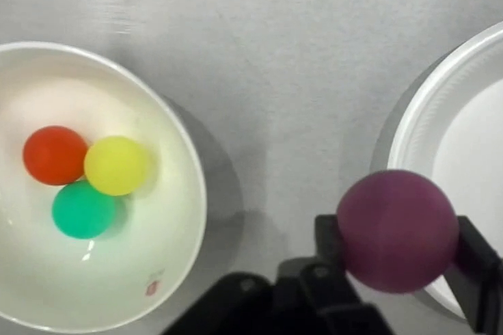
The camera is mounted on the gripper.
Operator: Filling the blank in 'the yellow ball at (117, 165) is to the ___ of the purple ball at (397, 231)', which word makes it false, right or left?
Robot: right
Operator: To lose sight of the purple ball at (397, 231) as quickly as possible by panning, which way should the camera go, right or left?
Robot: left
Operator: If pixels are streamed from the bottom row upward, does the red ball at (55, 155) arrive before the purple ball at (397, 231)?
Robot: no
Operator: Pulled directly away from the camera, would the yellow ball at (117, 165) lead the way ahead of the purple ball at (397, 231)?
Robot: yes
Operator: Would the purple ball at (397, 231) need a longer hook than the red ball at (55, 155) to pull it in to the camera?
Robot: no
